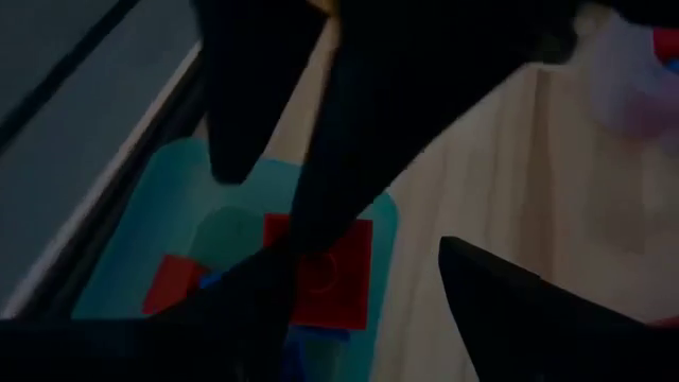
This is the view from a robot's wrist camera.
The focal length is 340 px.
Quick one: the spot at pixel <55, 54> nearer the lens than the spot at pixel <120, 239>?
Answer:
Nope
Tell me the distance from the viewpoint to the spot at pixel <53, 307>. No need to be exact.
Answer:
Around 19 cm
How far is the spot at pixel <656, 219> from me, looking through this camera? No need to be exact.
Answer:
Around 25 cm
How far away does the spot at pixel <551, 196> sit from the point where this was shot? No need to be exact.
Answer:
Around 25 cm
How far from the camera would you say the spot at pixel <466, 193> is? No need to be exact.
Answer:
Around 25 cm
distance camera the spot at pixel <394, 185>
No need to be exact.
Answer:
Around 25 cm
